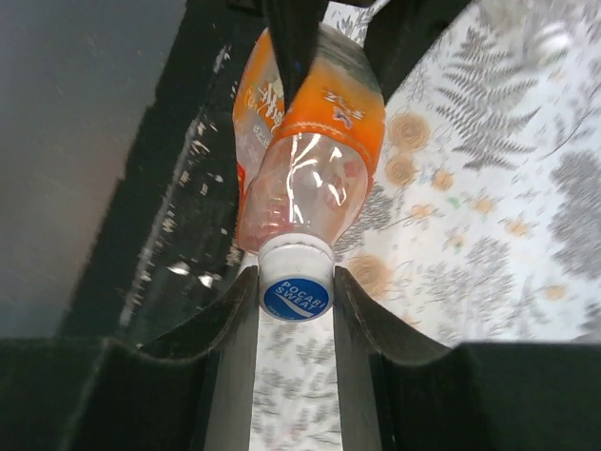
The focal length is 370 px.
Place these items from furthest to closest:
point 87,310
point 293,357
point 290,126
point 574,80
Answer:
1. point 574,80
2. point 87,310
3. point 293,357
4. point 290,126

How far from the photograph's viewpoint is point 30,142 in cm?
37.7

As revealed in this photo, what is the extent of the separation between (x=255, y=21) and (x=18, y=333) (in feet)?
1.25

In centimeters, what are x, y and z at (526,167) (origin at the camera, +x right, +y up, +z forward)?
(21.1, 5.4, 34.5)

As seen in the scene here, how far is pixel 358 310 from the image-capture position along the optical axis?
0.10 metres

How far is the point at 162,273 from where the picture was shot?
0.34 m

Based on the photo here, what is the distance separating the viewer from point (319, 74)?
0.536ft

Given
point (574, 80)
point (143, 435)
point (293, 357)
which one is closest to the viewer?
point (143, 435)

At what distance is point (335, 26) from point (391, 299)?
0.28m

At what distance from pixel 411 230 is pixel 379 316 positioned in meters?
0.26

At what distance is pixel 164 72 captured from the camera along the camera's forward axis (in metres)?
0.39

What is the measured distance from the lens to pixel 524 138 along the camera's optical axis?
352 mm

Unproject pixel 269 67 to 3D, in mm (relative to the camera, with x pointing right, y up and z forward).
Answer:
(-19, 96, 227)

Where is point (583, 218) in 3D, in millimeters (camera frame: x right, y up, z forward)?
(255, 6, 332)

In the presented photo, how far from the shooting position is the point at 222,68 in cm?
38.9

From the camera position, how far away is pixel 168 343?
71 mm

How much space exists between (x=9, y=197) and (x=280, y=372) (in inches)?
16.23

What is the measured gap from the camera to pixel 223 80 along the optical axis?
1.264ft

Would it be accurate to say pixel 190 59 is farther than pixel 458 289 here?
Yes

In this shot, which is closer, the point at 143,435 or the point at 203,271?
the point at 143,435

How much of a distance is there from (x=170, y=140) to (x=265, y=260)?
270 mm

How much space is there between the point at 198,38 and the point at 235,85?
0.07m

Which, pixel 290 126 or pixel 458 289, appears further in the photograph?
pixel 458 289
